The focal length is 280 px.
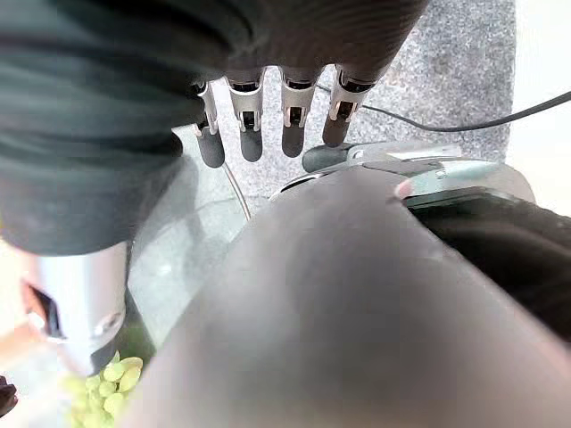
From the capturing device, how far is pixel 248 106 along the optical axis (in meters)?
0.123

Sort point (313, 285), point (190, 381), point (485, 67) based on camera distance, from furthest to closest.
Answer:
point (485, 67), point (313, 285), point (190, 381)

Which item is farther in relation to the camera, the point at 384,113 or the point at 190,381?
the point at 384,113

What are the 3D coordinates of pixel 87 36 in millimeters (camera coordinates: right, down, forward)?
(-23, -24, 35)

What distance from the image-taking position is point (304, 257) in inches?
3.90

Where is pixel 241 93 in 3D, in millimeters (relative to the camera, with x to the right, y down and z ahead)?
(-12, -54, 112)

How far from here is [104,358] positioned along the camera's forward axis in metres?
0.123

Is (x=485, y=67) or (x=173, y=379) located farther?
(x=485, y=67)

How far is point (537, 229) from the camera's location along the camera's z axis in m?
0.094

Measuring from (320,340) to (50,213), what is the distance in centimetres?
6.9

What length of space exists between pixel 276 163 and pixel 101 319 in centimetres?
60.6

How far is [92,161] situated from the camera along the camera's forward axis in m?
0.052

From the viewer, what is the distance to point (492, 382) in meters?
0.051

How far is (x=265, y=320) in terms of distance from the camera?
0.243 feet

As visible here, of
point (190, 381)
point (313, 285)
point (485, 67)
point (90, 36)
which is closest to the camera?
point (90, 36)

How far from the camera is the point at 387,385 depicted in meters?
0.054

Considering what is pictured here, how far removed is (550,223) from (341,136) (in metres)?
0.094

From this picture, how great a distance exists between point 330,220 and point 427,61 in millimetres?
614

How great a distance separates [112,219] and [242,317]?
41mm

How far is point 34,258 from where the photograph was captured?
73 mm

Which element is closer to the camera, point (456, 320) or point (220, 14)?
point (220, 14)

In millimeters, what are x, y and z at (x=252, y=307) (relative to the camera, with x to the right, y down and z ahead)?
(-6, 22, 80)

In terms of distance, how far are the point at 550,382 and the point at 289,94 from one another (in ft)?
0.385
